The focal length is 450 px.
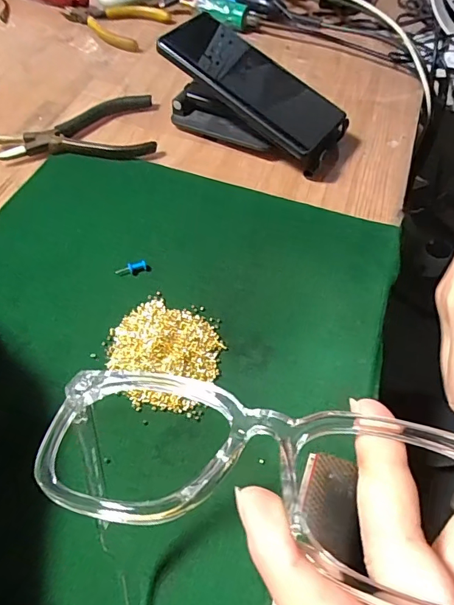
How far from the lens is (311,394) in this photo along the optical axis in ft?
0.928

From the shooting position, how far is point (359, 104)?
0.460 m

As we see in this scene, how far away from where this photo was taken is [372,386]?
28.5 centimetres

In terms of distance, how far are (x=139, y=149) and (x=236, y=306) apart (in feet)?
0.589

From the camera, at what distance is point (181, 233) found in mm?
357

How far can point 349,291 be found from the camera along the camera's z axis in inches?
12.84

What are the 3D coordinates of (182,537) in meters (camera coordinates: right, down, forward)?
(-0.023, 0.125, 0.235)

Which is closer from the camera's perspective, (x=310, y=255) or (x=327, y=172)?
(x=310, y=255)

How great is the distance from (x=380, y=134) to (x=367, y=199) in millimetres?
96

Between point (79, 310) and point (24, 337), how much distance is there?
4.0 centimetres

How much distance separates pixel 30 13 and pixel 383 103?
435 mm

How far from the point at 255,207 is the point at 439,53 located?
0.299 m

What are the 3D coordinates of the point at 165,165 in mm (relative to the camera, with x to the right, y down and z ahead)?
(-56, -124, 403)

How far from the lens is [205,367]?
28.7cm

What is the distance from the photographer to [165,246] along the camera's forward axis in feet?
1.144

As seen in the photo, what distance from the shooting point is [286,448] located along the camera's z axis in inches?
5.10

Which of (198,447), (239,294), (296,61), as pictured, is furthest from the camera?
(296,61)

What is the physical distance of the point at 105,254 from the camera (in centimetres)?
34.1

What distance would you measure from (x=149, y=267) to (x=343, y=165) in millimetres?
203

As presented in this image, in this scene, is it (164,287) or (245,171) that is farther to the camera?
(245,171)

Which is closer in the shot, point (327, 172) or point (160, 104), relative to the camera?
point (327, 172)

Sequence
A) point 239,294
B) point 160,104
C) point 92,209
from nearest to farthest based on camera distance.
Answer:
point 239,294 < point 92,209 < point 160,104

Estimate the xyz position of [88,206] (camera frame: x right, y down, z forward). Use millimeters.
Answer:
(-116, -81, 372)
